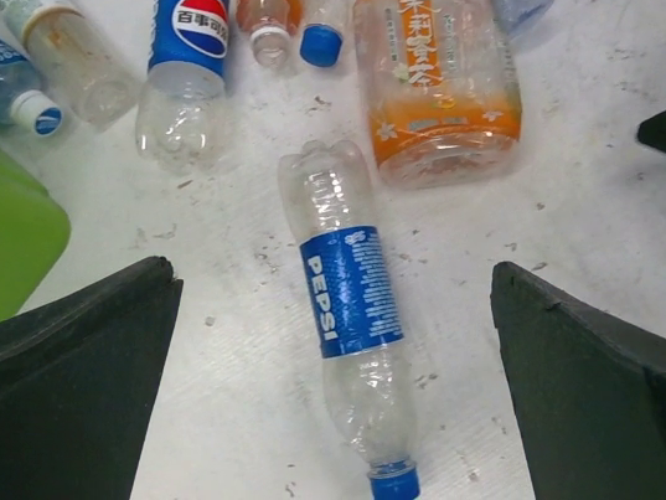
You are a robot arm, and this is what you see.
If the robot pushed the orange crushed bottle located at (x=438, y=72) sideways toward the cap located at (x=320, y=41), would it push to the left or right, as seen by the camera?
Left
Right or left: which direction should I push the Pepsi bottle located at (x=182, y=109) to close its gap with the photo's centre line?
Right
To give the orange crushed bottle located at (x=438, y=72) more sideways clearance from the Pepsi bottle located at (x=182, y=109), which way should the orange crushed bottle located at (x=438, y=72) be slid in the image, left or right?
Right
